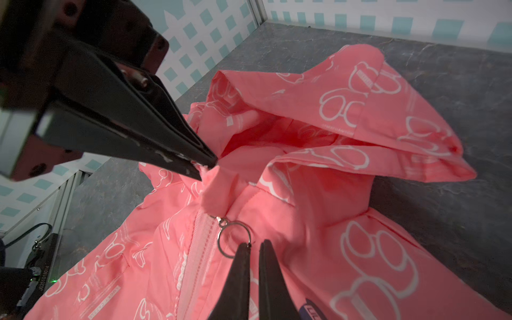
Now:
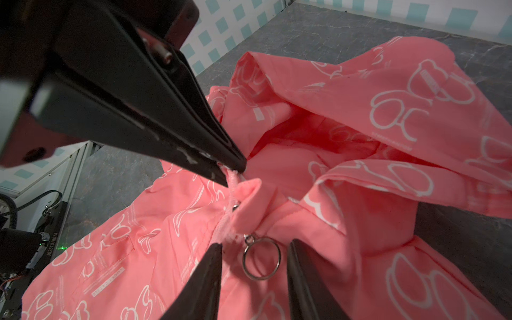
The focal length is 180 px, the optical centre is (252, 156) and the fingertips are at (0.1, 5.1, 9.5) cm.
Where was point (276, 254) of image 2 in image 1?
[247, 234]
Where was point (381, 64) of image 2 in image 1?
[331, 69]
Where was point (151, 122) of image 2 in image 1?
[133, 133]
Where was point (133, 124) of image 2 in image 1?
[118, 135]
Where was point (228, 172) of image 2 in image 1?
[201, 168]
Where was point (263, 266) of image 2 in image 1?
[238, 246]
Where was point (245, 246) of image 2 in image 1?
[220, 228]
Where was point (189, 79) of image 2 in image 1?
[164, 97]
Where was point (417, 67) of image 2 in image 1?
[354, 69]
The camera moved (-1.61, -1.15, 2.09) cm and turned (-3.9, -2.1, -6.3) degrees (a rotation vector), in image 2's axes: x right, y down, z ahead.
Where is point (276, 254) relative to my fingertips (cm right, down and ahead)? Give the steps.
Same point in image 1: (247, 234)
Lens distortion: small
Without the rotation = (247, 234) rotated by (3.9, 2.1, 6.3) degrees = (246, 219)
Shift in y = 219 − 254 = -35 px
Pixels from centre = 219 − 156 = 63 px
Depth = (focal length × move down − pixels from centre × move ahead) ÷ shift = (180 × (-1.15) − 63 × 2.09) ÷ (-35) = (-207 − 131.67) ÷ (-35) = -338.67 ÷ (-35) = 9.7 cm
Right of the camera ≈ 1.3 cm
Down from the camera ≈ 4.9 cm
Offset = (right, down, depth) − fingertips = (1.3, 4.9, 9.7) − (0.1, 5.1, 9.5) = (1.2, -0.2, 0.2) cm
Between the fingers? yes
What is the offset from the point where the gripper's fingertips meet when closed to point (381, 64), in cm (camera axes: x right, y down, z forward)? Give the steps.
Same point in image 1: (331, 69)
Lens distortion: small, but non-square pixels can throw off triangulation
Depth ≈ 19.5 cm
Right of the camera ≈ 14.1 cm
Down from the camera ≈ -9.3 cm
Offset = (right, down, depth) − fingertips = (14.1, -9.3, 19.5) − (0.1, 5.1, 9.5) = (14.0, -14.4, 10.0) cm
Between the fingers? no
